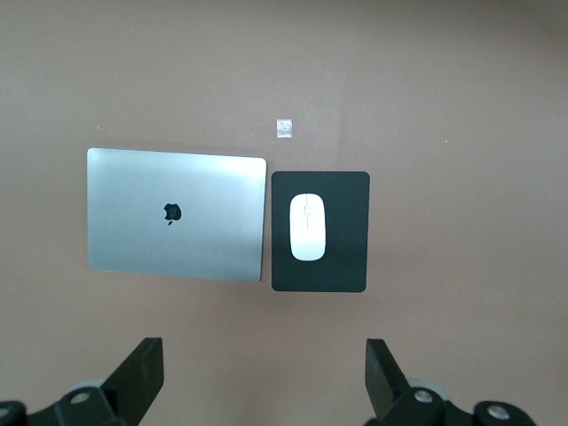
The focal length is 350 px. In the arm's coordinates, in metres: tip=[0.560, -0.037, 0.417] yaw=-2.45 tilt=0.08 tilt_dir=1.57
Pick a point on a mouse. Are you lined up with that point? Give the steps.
Mouse: at (306, 206)
Spot straight below the gripper: (293, 216)
Gap right in the image ≈ 0.021 m
Gap up in the image ≈ 0.016 m
Image right, in the arm's axes = (cos(yaw), sin(yaw)) = (cos(-2.45), sin(-2.45)) = (-0.770, -0.638)
Image up, in the arm's axes = (-sin(yaw), cos(yaw)) = (0.638, -0.770)
Move = gap right × image right + gap up × image up = 0.021 × (-0.770, -0.638) + 0.016 × (0.638, -0.770) = (-0.006, -0.026) m
Goal = tip + move = (0.560, -0.037) + (-0.006, -0.026) = (0.554, -0.063) m
Length of the move = √((-0.006)² + (-0.026)²) = 0.027 m
Lined up (within 0.02 m)? 0.027 ≥ 0.02, so no
